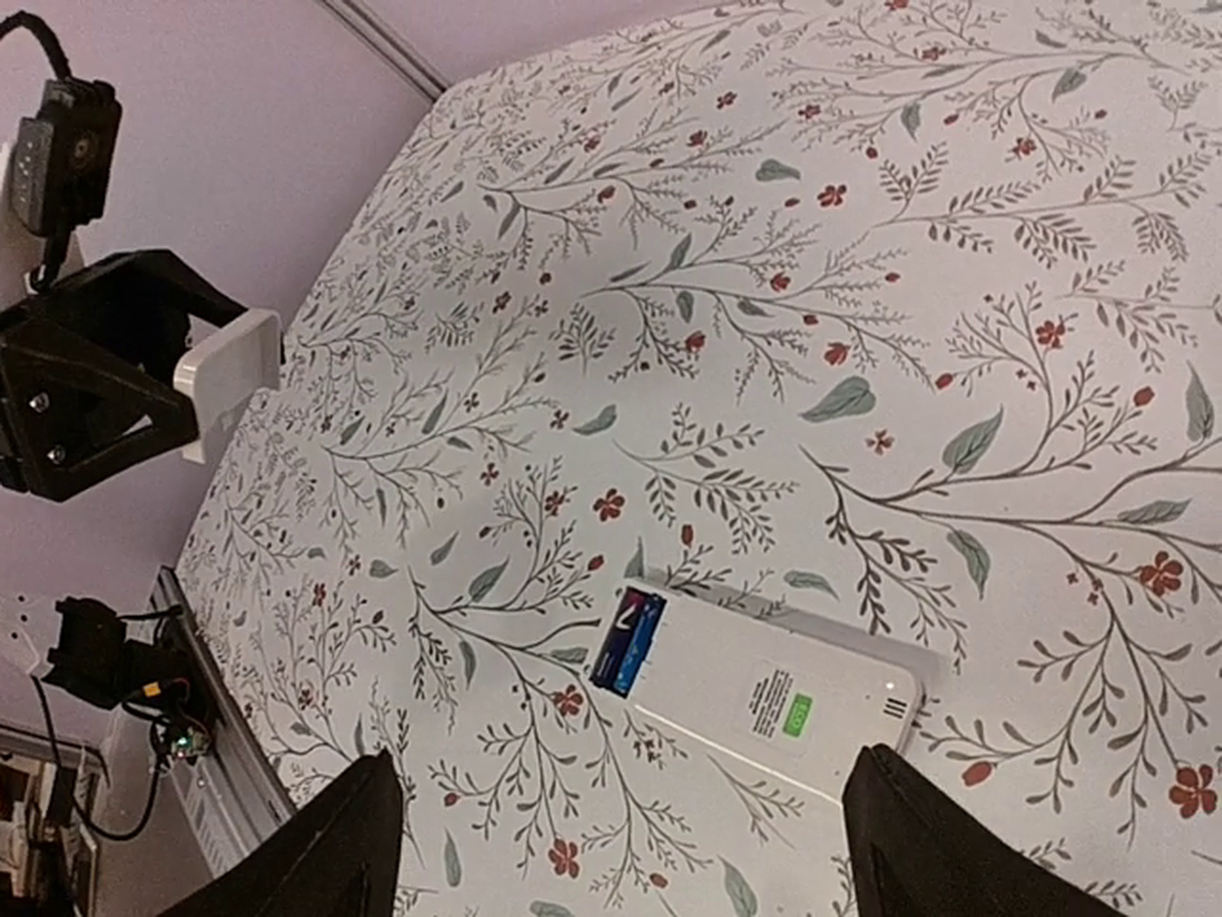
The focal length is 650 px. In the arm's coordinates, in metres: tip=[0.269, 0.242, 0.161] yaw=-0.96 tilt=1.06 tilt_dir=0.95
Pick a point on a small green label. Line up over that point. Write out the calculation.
Small green label: pixel (799, 713)
Spot straight below the gripper: (830, 785)
Offset right in the picture: about -0.009 m
Offset up in the picture: about 0.028 m
Picture right, in the arm's axes = (cos(yaw), sin(yaw)) = (cos(-0.96), sin(-0.96)) = (0.574, -0.819)
Picture up, in the arm's axes = (-sin(yaw), cos(yaw)) = (0.819, 0.574)
Move = offset right * picture right + offset up * picture up = -0.009 * (0.574, -0.819) + 0.028 * (0.819, 0.574) = (0.018, 0.023) m
Target = tip + move = (0.269, 0.242) + (0.018, 0.023) = (0.287, 0.265) m
Length of the move = sqrt(0.018^2 + 0.023^2) = 0.029 m
Lined up before moving (within 0.02 m)? 0.029 >= 0.02, so no
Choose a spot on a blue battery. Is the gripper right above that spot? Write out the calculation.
Blue battery: pixel (625, 635)
Spot straight below the gripper: (830, 785)
Offset right in the picture: about -0.081 m
Offset up in the picture: about 0.070 m
Picture right, in the arm's axes = (cos(yaw), sin(yaw)) = (cos(-0.96), sin(-0.96)) = (0.574, -0.819)
Picture up, in the arm's axes = (-sin(yaw), cos(yaw)) = (0.819, 0.574)
Move = offset right * picture right + offset up * picture up = -0.081 * (0.574, -0.819) + 0.070 * (0.819, 0.574) = (0.011, 0.107) m
Target = tip + move = (0.269, 0.242) + (0.011, 0.107) = (0.280, 0.349) m
Length of the move = sqrt(0.011^2 + 0.107^2) = 0.108 m
Lined up (within 0.02 m)? 0.108 >= 0.02, so no
